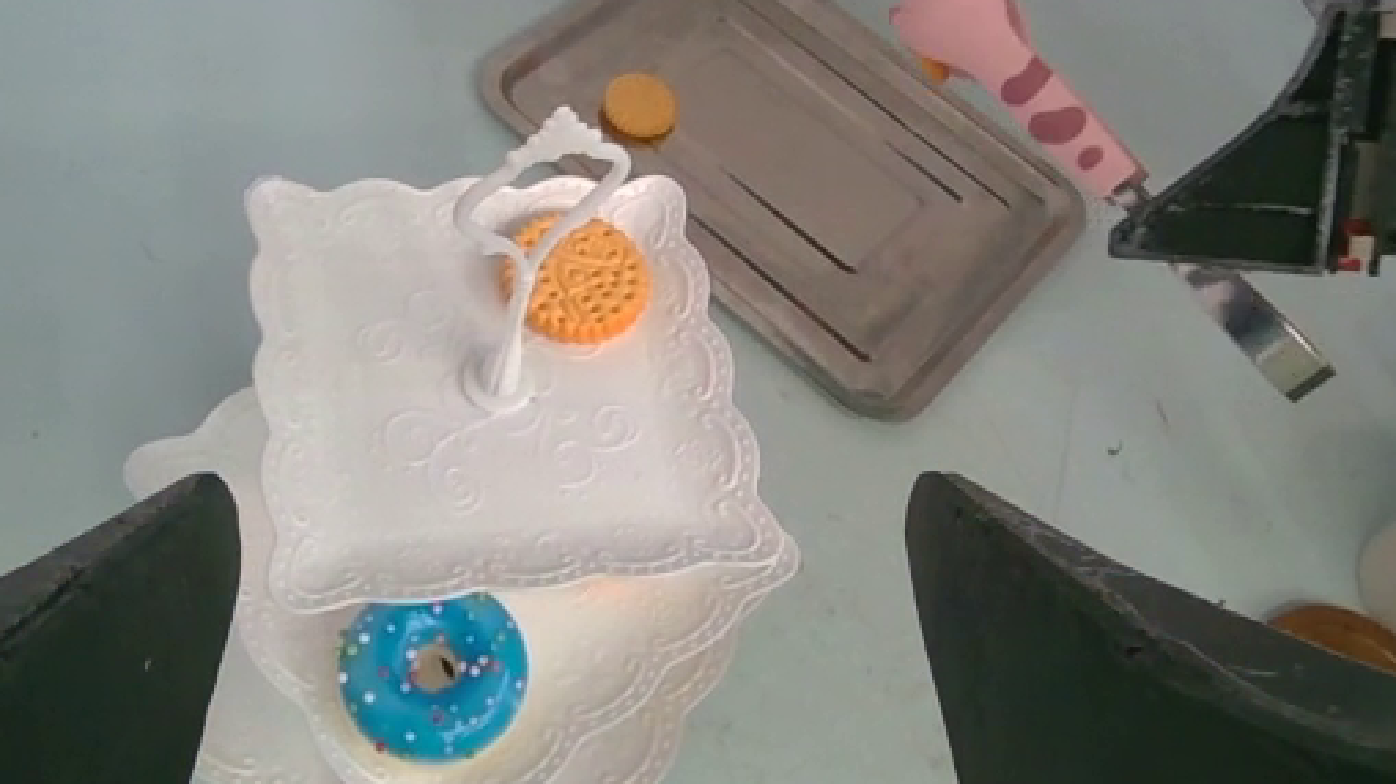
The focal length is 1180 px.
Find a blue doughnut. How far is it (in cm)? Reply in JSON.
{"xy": [429, 656], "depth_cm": 42.7}
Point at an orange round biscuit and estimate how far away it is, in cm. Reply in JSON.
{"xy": [591, 291], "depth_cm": 38.1}
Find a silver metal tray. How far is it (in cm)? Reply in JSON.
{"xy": [881, 217], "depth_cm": 76.2}
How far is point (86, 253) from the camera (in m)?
0.660
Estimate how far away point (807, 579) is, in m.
0.628
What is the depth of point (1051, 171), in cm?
79.4
